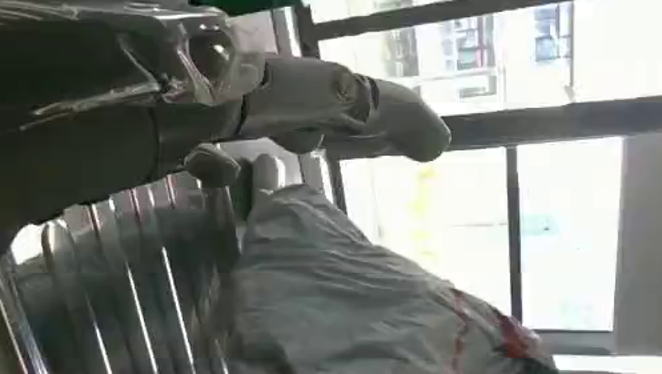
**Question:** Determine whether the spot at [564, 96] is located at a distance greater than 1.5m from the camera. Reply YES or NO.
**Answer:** YES

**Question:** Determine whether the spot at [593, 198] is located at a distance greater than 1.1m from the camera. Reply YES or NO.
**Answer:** YES

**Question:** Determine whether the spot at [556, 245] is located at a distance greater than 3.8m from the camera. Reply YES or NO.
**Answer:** NO

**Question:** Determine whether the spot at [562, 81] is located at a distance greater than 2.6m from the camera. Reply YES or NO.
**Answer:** NO

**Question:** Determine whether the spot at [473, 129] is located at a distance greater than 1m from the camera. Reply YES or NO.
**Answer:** YES

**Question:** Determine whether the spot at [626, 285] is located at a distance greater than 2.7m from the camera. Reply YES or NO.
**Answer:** NO

